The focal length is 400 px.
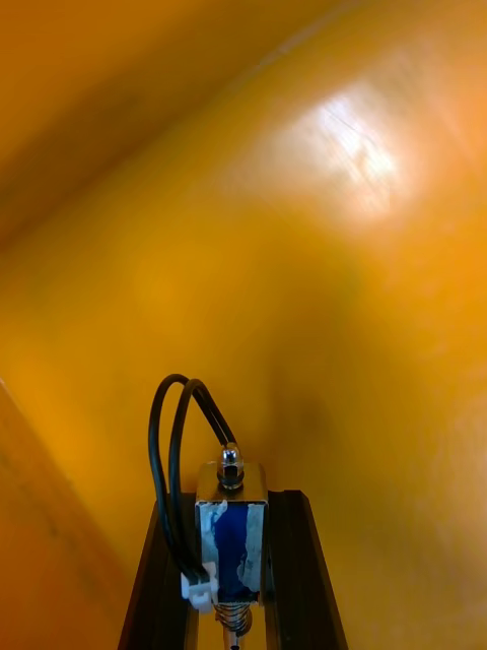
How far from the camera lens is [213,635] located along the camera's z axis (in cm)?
12.2

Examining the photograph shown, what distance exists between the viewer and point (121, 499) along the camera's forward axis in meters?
0.12

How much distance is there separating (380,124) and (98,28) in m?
0.06

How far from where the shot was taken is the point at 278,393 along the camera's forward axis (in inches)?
4.06

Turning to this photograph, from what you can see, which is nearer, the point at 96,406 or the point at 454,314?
the point at 454,314

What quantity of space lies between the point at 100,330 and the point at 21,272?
0.03 meters

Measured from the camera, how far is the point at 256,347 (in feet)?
0.33

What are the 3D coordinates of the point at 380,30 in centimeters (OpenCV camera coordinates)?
(3.1, -6.0, 8.3)

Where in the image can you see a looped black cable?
(171, 489)

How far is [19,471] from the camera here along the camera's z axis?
111mm

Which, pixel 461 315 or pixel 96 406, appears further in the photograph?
pixel 96 406

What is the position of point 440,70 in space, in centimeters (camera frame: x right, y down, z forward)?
(4.3, -5.1, 8.3)

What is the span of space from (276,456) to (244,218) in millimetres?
63

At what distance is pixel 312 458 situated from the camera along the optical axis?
0.10 meters

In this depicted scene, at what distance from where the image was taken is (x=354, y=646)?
0.12 m

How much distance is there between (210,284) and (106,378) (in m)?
0.04

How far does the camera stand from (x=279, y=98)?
0.09m

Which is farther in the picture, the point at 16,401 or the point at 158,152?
the point at 16,401
